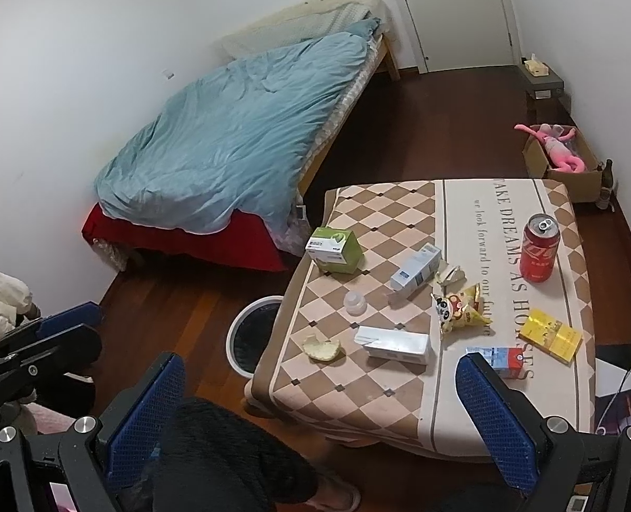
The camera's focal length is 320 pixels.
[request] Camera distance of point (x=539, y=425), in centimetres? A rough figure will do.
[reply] 7 cm
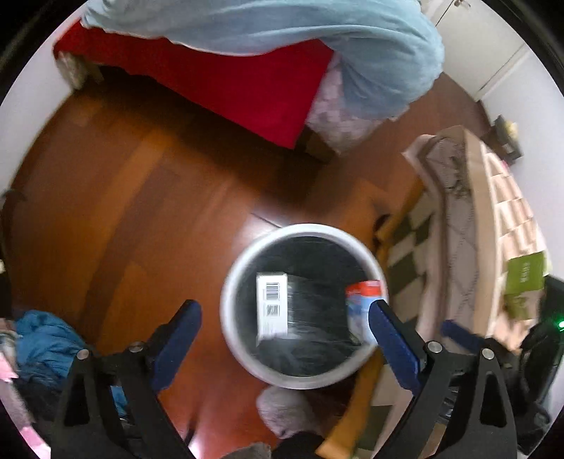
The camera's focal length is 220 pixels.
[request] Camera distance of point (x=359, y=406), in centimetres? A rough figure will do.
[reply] 24 cm
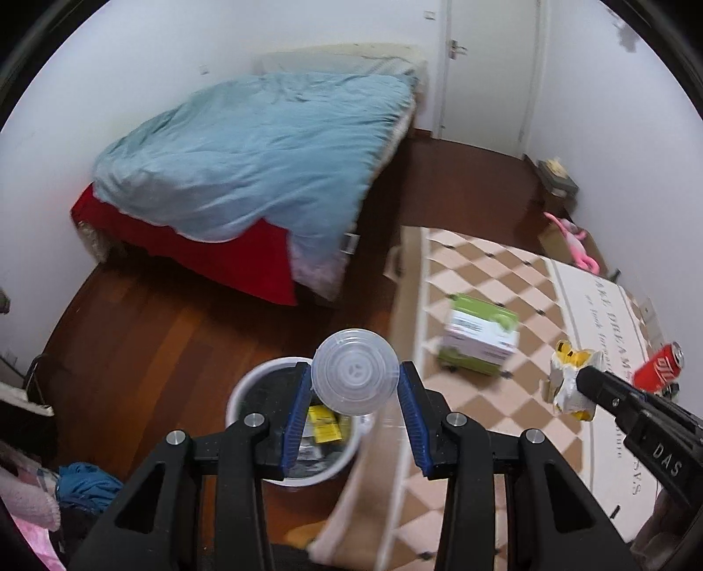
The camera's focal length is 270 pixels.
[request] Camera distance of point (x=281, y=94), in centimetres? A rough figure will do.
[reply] 129 cm
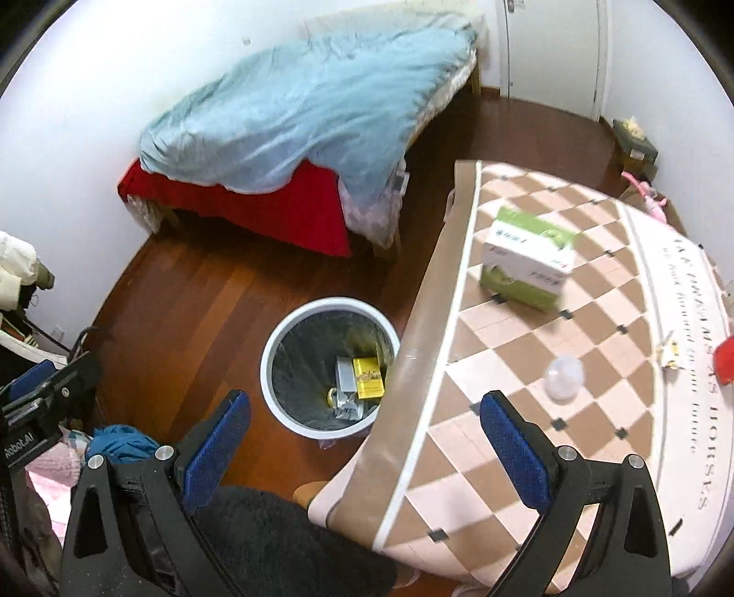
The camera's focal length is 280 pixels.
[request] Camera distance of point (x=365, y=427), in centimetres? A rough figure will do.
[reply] 40 cm
